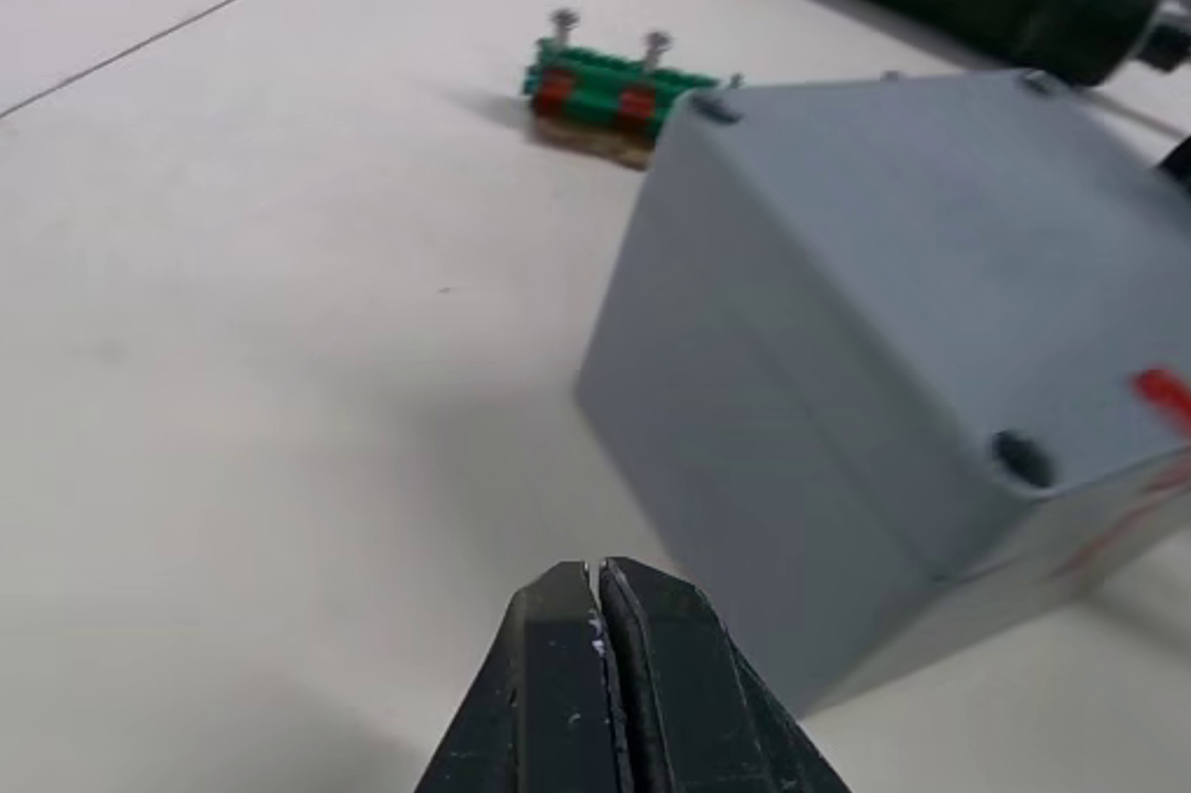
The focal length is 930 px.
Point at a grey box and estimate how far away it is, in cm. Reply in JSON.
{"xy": [918, 368], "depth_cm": 10.8}
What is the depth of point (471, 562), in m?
0.150
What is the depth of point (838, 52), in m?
0.288
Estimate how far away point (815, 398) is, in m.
0.120
